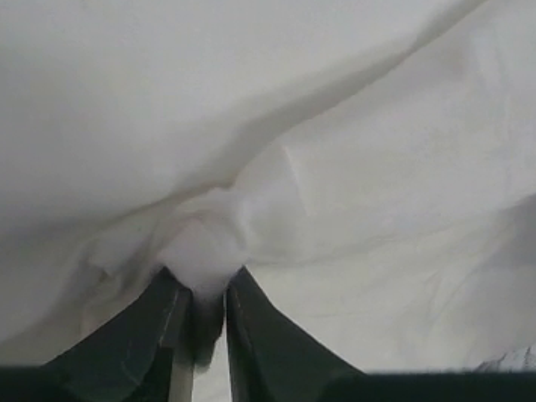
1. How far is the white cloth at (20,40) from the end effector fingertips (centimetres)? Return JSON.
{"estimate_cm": 7.2}
